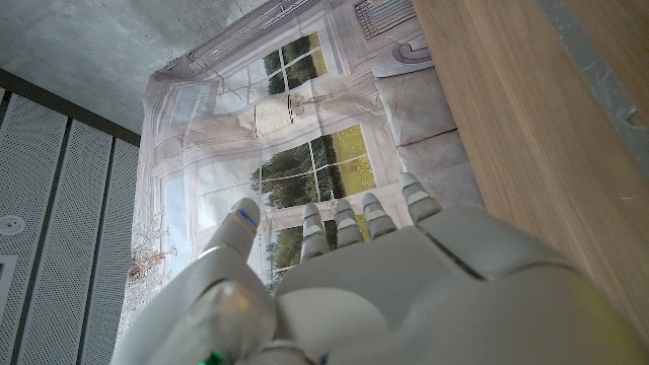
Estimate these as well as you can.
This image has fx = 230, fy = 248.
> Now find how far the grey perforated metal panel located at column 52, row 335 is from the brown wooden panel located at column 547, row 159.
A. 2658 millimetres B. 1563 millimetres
B. 1563 millimetres
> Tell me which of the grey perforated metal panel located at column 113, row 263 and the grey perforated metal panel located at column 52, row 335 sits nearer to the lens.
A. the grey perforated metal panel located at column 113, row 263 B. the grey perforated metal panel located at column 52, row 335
B. the grey perforated metal panel located at column 52, row 335
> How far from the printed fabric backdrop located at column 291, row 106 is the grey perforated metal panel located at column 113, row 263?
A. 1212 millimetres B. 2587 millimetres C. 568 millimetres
A. 1212 millimetres
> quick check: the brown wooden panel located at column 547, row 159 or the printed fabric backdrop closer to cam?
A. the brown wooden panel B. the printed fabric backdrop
A. the brown wooden panel
